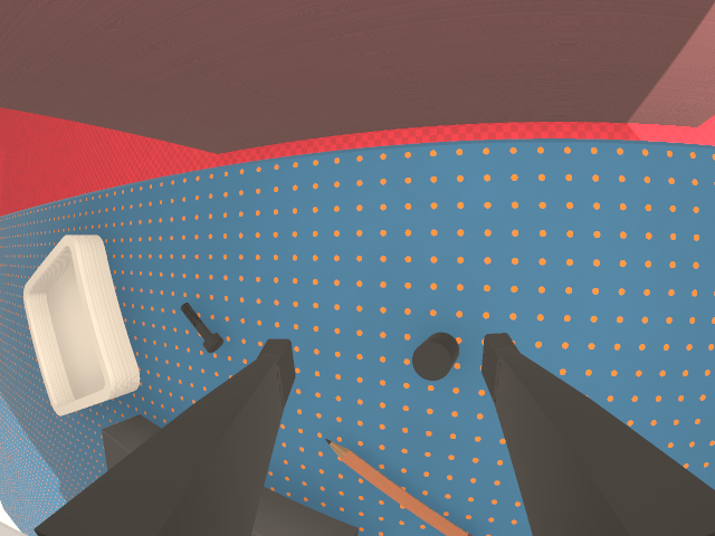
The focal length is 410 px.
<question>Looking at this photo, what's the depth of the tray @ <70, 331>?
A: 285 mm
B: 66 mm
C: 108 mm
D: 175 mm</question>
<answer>A</answer>
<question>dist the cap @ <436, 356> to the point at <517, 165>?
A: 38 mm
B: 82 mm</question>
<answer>B</answer>
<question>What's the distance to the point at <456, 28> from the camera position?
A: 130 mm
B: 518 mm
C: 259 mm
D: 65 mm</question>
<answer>B</answer>
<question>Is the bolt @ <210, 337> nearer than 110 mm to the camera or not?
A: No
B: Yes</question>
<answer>A</answer>
